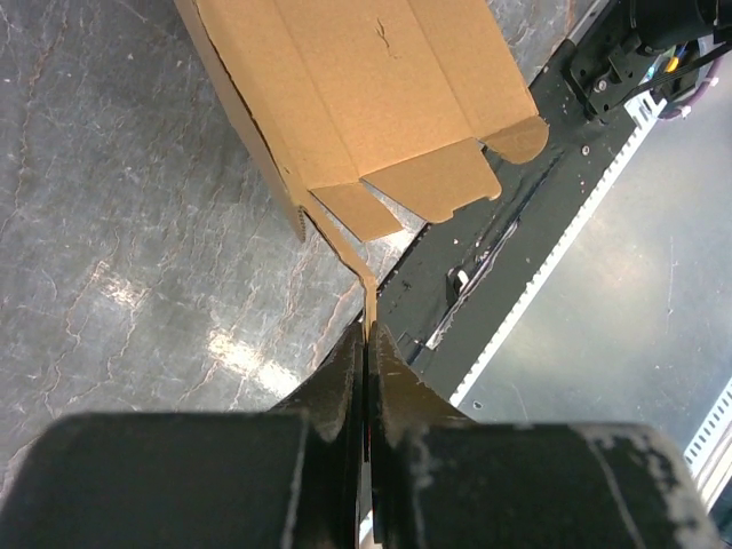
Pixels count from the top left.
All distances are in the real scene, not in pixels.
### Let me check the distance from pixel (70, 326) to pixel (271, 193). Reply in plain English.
Between pixel (70, 326) and pixel (271, 193), the distance is 15 centimeters.

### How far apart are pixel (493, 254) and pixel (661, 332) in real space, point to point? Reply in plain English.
The direct distance between pixel (493, 254) and pixel (661, 332) works out to 25 centimeters.

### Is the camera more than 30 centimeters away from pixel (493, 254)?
Yes.

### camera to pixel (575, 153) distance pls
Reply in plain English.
Relative to the camera, pixel (575, 153) sits at a depth of 40 centimeters.

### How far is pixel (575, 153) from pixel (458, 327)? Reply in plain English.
The actual distance between pixel (575, 153) and pixel (458, 327) is close to 19 centimeters.

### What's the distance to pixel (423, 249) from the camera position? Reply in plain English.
Measured from the camera, pixel (423, 249) is 36 centimeters away.

